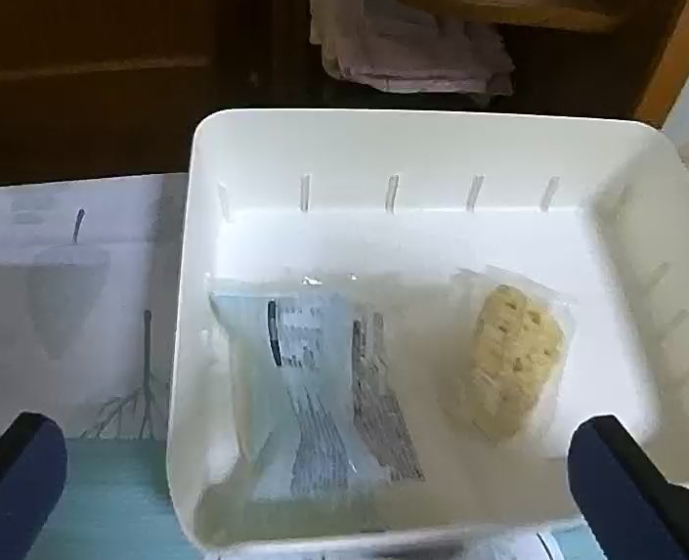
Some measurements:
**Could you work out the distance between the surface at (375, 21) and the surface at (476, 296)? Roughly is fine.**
62 cm

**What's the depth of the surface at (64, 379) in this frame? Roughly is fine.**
33 cm

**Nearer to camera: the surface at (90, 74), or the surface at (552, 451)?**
the surface at (552, 451)

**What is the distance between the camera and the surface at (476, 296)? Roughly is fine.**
38 cm

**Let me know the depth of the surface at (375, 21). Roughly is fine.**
85 cm

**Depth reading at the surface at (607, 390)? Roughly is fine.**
35 cm

